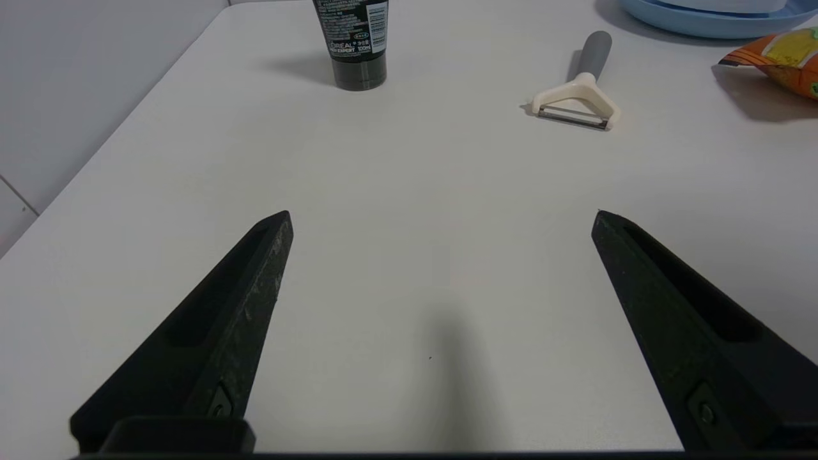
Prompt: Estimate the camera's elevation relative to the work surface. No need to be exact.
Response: ~7 inches

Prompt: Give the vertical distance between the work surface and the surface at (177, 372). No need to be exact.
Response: ~4 inches

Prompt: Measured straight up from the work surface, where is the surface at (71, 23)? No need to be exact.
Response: ~3 inches

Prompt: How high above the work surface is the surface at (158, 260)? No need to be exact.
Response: ~0 inches

